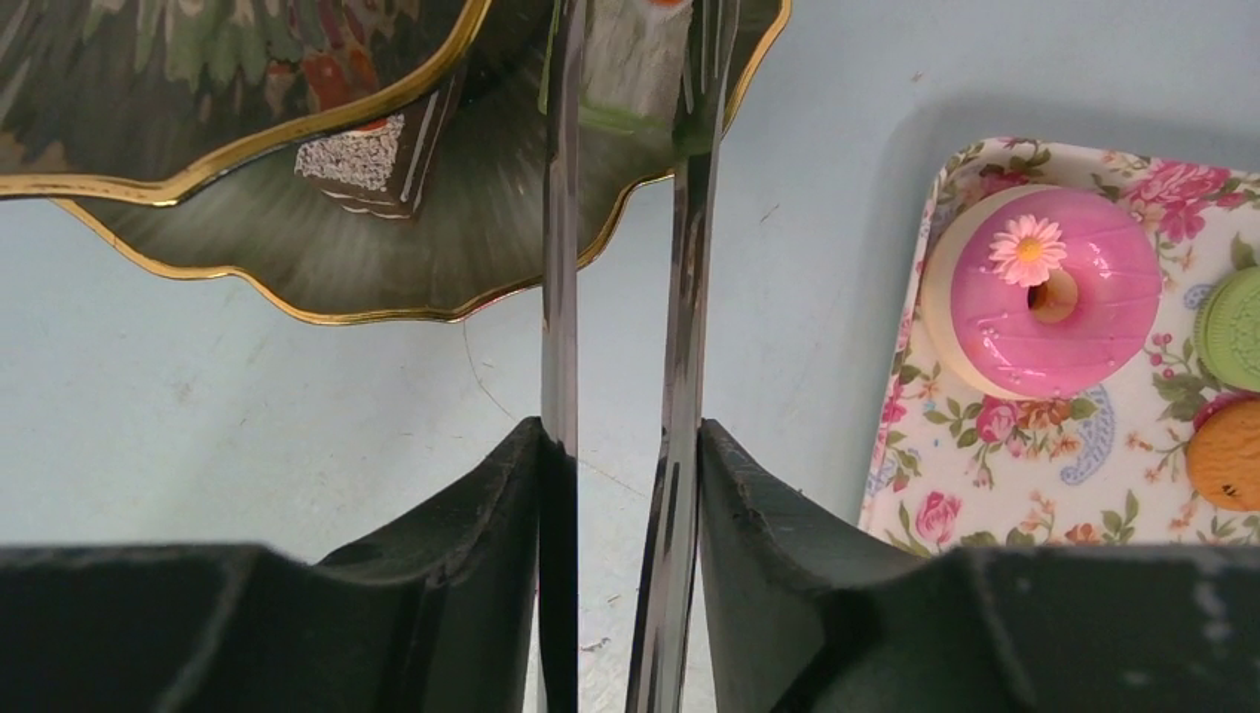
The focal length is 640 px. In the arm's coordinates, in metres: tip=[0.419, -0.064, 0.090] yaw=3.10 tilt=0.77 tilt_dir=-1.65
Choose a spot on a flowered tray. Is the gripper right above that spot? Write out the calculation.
Flowered tray: at (999, 471)
Where the gripper would land: (620, 381)
Error right in the picture ~ 0.138 m
Error up in the picture ~ -0.034 m
Picture right, in the arm's axes = (cos(yaw), sin(yaw)) = (cos(3.10), sin(3.10)) = (-0.999, 0.042)
Picture up, in the arm's axes = (-sin(yaw), cos(yaw)) = (-0.042, -0.999)
Move = error right * picture right + error up * picture up = 0.138 * (-0.999, 0.042) + (-0.034) * (-0.042, -0.999) = (-0.136, 0.040) m
Target = tip + move = (0.419, -0.064) + (-0.136, 0.040) = (0.283, -0.024) m
Length of the move = sqrt((-0.136)**2 + 0.040**2) = 0.142 m
Lined up (within 0.02 m)? 0.142 >= 0.02, so no
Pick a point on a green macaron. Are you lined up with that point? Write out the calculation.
Green macaron: at (1226, 323)
Where the gripper would land: (620, 381)
Error right in the picture ~ 0.209 m
Error up in the picture ~ 0.021 m
Picture right, in the arm's axes = (cos(yaw), sin(yaw)) = (cos(3.10), sin(3.10)) = (-0.999, 0.042)
Picture up, in the arm's axes = (-sin(yaw), cos(yaw)) = (-0.042, -0.999)
Move = error right * picture right + error up * picture up = 0.209 * (-0.999, 0.042) + 0.021 * (-0.042, -0.999) = (-0.210, -0.012) m
Target = tip + move = (0.419, -0.064) + (-0.210, -0.012) = (0.209, -0.076) m
Length of the move = sqrt((-0.210)**2 + (-0.012)**2) = 0.210 m
Lined up (within 0.02 m)? 0.210 >= 0.02, so no
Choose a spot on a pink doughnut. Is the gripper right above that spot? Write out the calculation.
Pink doughnut: at (1034, 342)
Where the gripper would land: (620, 381)
Error right in the picture ~ 0.126 m
Error up in the picture ~ 0.016 m
Picture right, in the arm's axes = (cos(yaw), sin(yaw)) = (cos(3.10), sin(3.10)) = (-0.999, 0.042)
Picture up, in the arm's axes = (-sin(yaw), cos(yaw)) = (-0.042, -0.999)
Move = error right * picture right + error up * picture up = 0.126 * (-0.999, 0.042) + 0.016 * (-0.042, -0.999) = (-0.127, -0.011) m
Target = tip + move = (0.419, -0.064) + (-0.127, -0.011) = (0.292, -0.075) m
Length of the move = sqrt((-0.127)**2 + (-0.011)**2) = 0.127 m
Lined up (within 0.02 m)? 0.127 >= 0.02, so no
